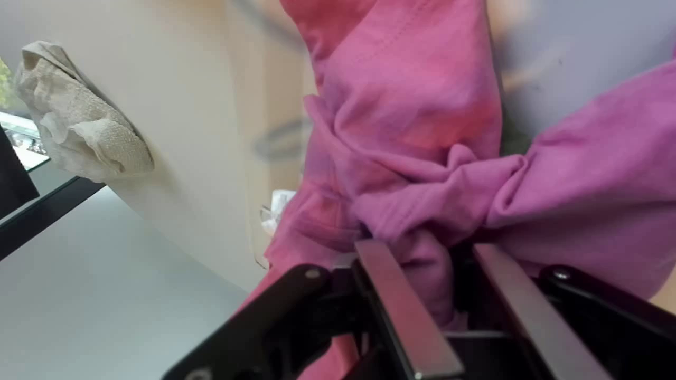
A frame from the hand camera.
The range from the camera to the crumpled whitish cloth at 85,121 is 528 millimeters.
For the spot at 41,328 versus the spot at 216,246, the deeper object is the spot at 41,328.
The segment joining the crumpled whitish cloth at 85,121 and the spot at 177,35 has a length of 228 millimeters.
Of the spot at 179,295 and the spot at 192,32, the more distant from the viewpoint is the spot at 179,295.
The spot at 177,35 sits 403 millimeters from the camera.
The depth of the spot at 15,53 is 567 millimeters.
